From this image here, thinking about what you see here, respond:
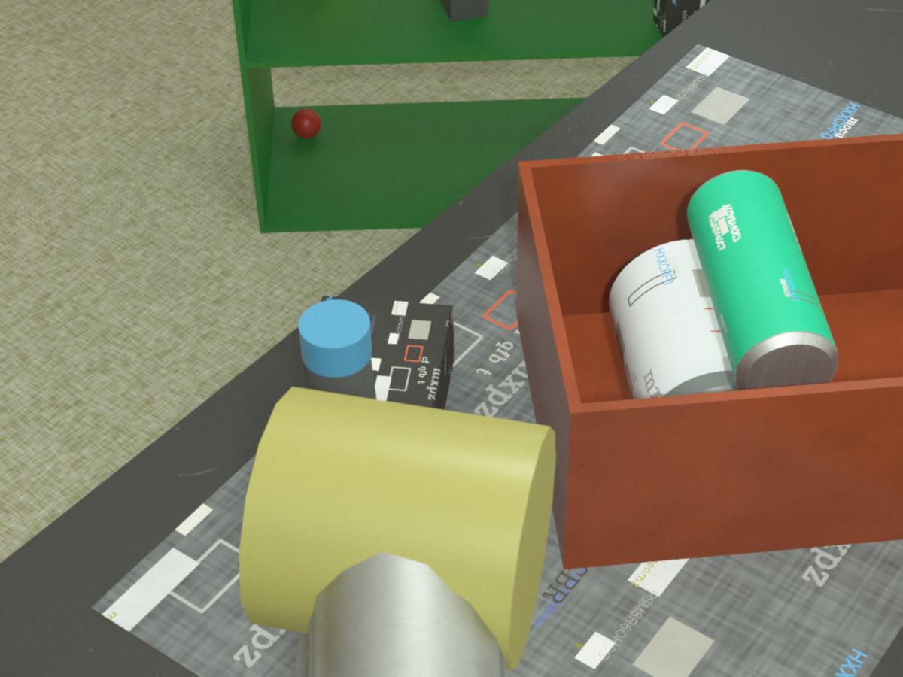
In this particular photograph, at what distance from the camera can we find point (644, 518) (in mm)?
900

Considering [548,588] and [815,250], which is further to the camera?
[815,250]

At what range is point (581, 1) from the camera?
224.2 centimetres

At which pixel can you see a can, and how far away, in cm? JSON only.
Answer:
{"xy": [760, 283], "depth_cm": 88.3}

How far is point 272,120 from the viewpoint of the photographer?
248.6 cm

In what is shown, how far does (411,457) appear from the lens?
1.801ft

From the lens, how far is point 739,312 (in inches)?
34.69

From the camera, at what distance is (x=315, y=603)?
21.68 inches

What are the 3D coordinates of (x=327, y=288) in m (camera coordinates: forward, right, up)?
(2.260, -0.162, 0.065)

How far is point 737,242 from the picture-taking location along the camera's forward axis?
2.980 feet

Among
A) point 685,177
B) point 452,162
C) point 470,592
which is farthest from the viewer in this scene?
point 452,162

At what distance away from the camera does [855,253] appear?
105.1 centimetres

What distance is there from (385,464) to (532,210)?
1.396 feet

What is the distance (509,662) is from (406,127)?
1988mm

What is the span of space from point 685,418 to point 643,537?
0.09 m

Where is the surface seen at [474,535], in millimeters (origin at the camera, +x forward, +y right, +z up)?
(535, 7, -61)

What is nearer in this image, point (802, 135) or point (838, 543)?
point (838, 543)

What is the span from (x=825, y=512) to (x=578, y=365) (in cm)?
18.6
